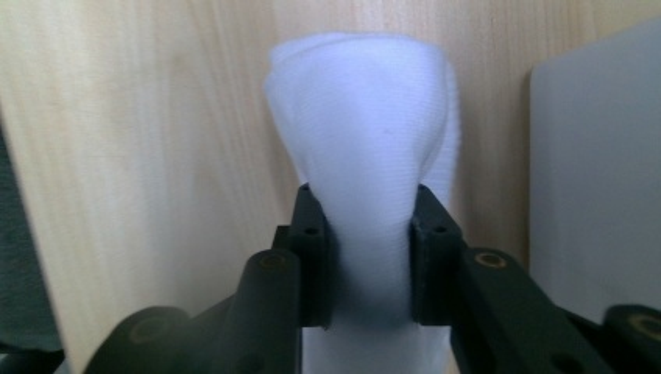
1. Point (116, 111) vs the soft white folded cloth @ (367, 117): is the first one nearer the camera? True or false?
False
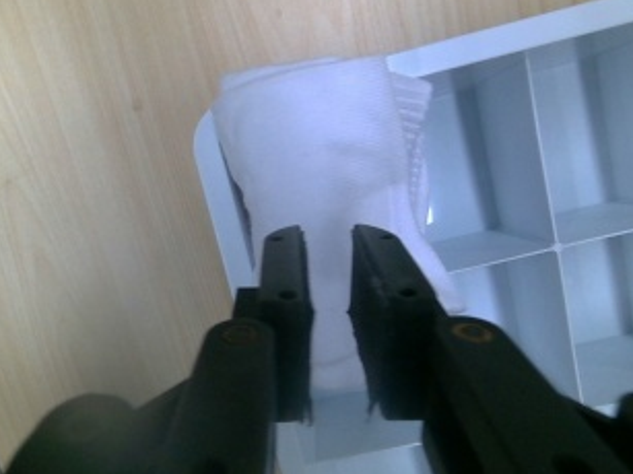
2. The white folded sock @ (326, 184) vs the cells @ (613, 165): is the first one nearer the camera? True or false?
True
